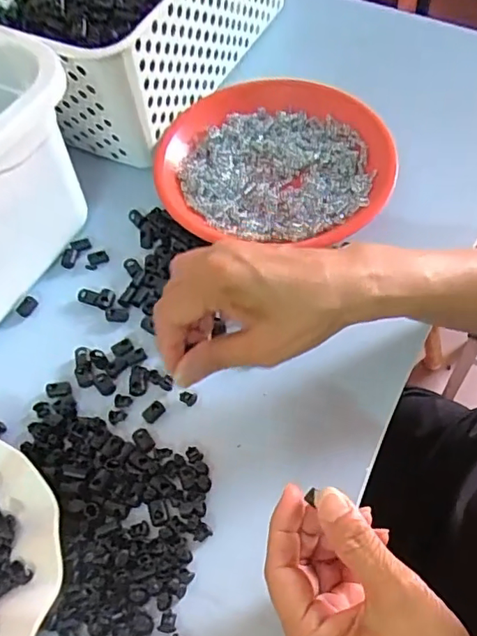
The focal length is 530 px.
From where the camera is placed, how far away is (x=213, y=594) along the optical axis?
294 millimetres

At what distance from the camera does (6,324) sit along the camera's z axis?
43.0cm

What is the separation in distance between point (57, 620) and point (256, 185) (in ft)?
1.17

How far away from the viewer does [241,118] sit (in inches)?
20.14

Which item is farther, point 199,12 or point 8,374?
point 199,12

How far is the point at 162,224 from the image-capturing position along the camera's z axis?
1.522 ft

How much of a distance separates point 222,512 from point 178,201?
0.25 meters

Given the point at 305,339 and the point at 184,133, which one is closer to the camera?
the point at 305,339

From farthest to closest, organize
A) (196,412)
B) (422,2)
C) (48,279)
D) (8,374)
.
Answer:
(422,2) → (48,279) → (8,374) → (196,412)

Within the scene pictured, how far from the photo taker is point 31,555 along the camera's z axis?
0.31 metres

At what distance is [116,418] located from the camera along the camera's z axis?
371 mm

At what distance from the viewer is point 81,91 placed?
0.45 metres

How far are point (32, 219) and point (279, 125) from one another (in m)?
0.22

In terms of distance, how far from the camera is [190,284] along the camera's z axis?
1.006 feet

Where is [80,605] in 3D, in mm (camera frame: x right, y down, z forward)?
(-88, 164, 295)

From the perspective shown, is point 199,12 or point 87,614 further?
point 199,12

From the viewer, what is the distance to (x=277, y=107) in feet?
1.68

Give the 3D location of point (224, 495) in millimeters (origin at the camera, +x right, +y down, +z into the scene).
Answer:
(-8, 115, 332)

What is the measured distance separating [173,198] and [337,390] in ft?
0.67

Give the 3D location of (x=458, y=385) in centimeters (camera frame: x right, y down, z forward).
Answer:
(43.8, 13.5, 99.6)

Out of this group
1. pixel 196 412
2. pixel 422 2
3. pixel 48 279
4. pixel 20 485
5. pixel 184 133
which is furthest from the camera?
pixel 422 2

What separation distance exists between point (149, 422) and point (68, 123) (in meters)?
0.27

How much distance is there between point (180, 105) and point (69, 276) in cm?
18.1
